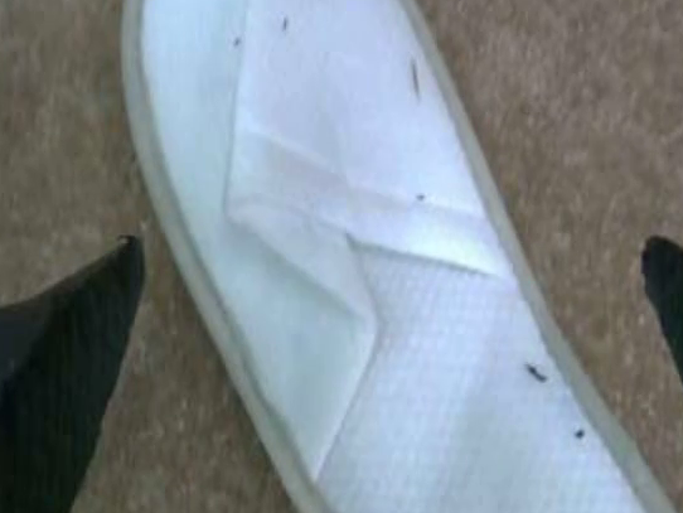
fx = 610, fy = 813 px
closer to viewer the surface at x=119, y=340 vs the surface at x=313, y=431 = The surface at x=119, y=340
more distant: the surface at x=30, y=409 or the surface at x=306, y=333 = The surface at x=306, y=333
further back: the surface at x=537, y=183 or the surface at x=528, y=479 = The surface at x=537, y=183
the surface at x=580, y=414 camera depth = 18.3 centimeters
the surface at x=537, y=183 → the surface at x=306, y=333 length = 10.0 centimeters
